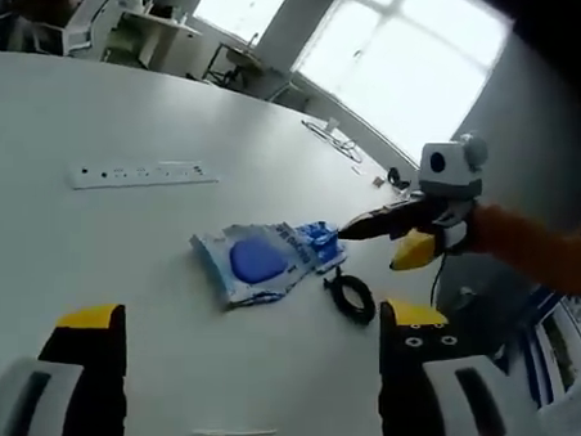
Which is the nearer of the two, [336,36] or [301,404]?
[301,404]

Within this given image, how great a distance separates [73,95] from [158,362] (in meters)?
0.581

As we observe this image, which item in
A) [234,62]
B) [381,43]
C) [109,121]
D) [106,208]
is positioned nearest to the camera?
[106,208]

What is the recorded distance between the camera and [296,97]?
2.479m

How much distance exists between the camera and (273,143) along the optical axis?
884mm

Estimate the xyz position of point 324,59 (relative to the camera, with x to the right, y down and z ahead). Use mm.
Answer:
(409, -1645, 2492)

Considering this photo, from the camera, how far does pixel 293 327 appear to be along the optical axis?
0.366 m

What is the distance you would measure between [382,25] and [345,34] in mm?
426

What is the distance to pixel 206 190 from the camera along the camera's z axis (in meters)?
0.478

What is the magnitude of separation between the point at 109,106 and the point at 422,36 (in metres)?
2.644

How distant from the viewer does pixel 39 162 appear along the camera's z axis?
26.2 cm

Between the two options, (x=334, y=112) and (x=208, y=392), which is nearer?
(x=208, y=392)

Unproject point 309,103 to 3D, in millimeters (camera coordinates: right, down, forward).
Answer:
(217, -1178, 2631)

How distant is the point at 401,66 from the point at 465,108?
2.384ft

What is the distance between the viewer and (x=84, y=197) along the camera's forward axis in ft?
0.954

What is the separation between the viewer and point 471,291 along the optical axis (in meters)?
1.580

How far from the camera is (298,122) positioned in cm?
139.7

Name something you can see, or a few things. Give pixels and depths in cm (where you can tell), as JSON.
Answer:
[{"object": "black coiled cable", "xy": [351, 299]}, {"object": "small blue wrapper", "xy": [324, 241], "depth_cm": 53.6}, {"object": "white power strip", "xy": [143, 174], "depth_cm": 40.0}]
